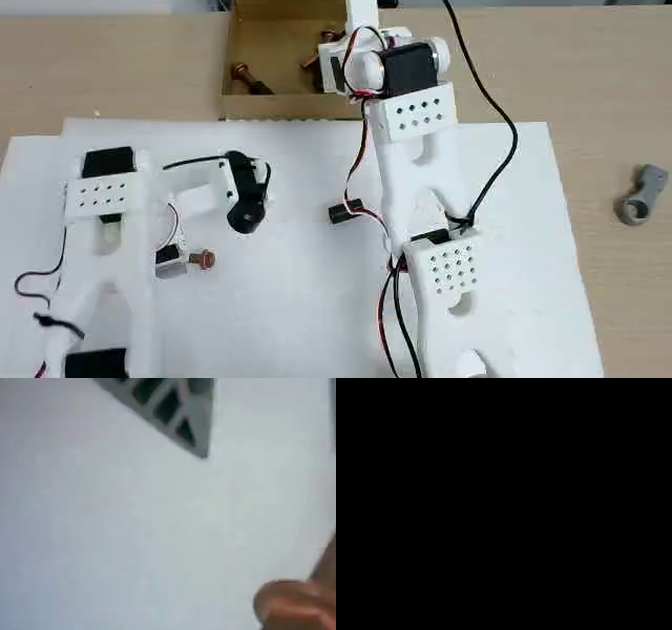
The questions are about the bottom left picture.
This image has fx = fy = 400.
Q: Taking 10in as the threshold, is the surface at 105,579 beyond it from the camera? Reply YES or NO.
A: NO
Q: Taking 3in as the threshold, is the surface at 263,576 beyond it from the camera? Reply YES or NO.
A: YES
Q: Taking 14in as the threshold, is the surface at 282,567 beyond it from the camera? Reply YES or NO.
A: NO
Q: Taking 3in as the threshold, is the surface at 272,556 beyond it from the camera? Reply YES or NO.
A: YES
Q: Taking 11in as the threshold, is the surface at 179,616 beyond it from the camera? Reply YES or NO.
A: NO
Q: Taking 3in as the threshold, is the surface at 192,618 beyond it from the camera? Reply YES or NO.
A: YES
